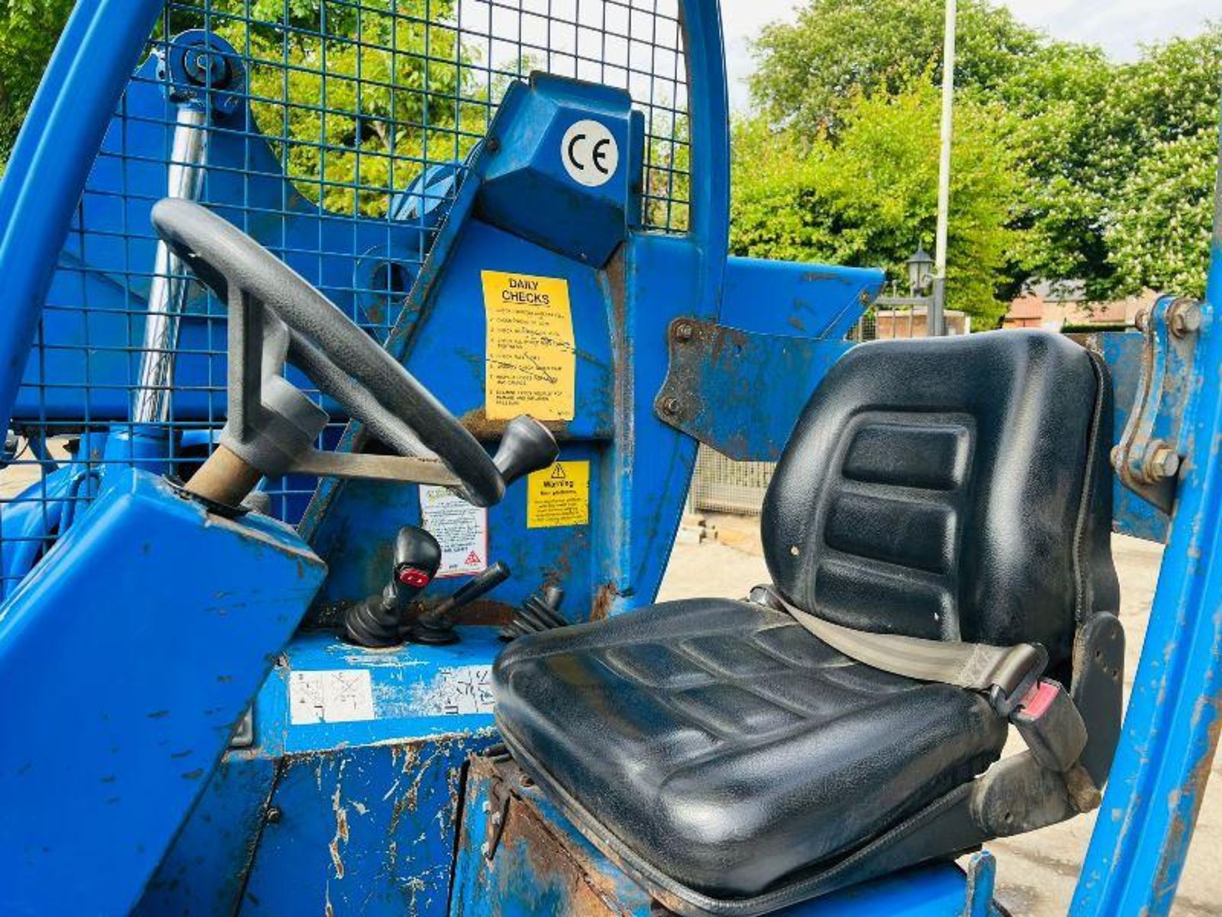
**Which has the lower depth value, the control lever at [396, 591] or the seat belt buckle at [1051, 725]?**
the seat belt buckle

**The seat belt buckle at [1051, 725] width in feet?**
0.2 feet

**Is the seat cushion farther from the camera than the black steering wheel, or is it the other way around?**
the seat cushion

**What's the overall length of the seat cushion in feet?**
1.6 feet

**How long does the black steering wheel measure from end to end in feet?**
1.2 feet

